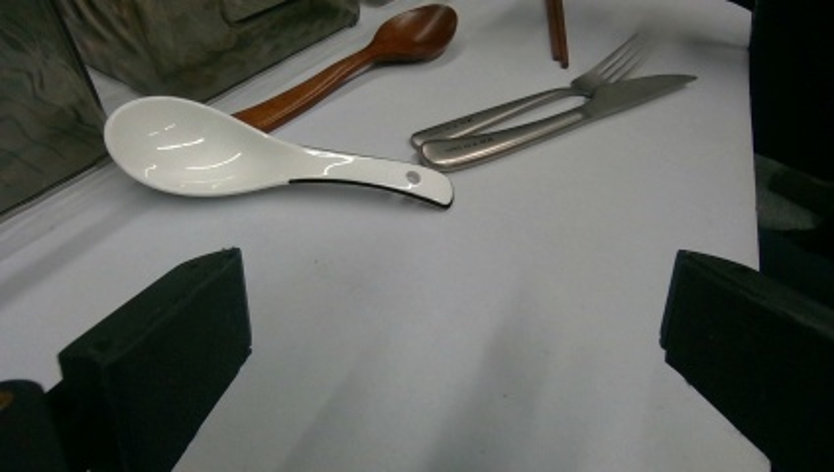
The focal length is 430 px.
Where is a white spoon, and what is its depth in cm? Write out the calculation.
Location: (181, 146)
Endpoints: (104, 131), (451, 201)
Apparent span = √((451 - 104)² + (201 - 131)²) = 354 px
Real span ≈ 13.5 cm
Depth = focal length × real span / apparent span = 430 × 13.5 / 354 = 16.4 cm
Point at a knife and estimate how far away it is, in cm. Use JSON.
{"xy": [449, 154], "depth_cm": 20.5}
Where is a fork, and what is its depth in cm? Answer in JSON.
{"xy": [620, 63], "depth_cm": 30.8}
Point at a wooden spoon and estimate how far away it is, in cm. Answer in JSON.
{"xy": [412, 36], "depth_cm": 25.5}
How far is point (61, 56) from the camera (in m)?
0.146
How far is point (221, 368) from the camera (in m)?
0.077
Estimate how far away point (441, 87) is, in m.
0.252
